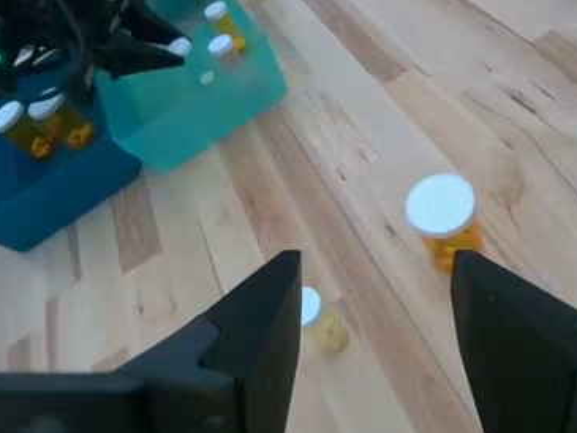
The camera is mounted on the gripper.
Prompt: Nudging the bottle @ (13, 125) so it sits nearer the image's vertical centre line means moving it which way, left or right?
Response: right

Prompt: If this image were projected onto a see-through screen, is the bottle @ (13, 125) on the right or left for viewers on the projector's side?
Response: left

Prompt: If this image loads line by line from the bottom up, which of the bottle @ (13, 125) or the cap @ (441, 196) appears on screen first?
Response: the cap

Prompt: Starting at the camera, which would the arm touch after the shorter straight move, the cap @ (441, 196) or the bottle @ (13, 125)?
Response: the cap

